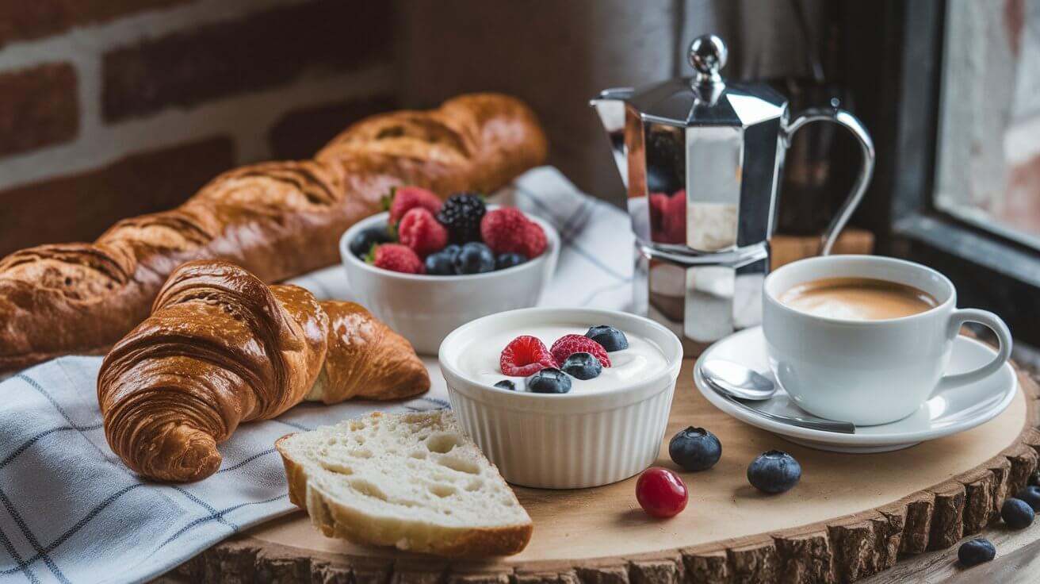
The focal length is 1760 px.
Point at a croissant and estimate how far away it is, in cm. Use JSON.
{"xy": [238, 366], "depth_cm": 77.4}
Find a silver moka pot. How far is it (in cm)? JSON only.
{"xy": [709, 190], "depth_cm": 86.2}
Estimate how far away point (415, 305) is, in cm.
89.5
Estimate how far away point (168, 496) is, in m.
0.74
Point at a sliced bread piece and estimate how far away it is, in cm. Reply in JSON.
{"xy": [403, 486], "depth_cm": 72.6}
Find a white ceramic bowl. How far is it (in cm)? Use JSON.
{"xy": [563, 419], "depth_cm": 74.3}
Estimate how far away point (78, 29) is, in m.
1.09
